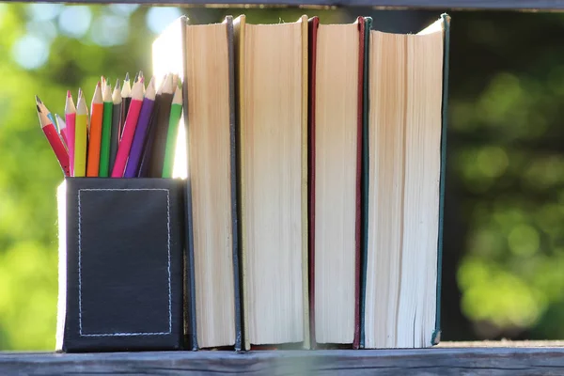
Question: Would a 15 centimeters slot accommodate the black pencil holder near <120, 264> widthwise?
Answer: yes

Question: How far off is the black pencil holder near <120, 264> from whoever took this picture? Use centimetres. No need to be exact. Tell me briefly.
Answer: Looks like 81 centimeters.

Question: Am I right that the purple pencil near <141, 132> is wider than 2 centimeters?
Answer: no

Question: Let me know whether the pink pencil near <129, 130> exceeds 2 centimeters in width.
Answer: no

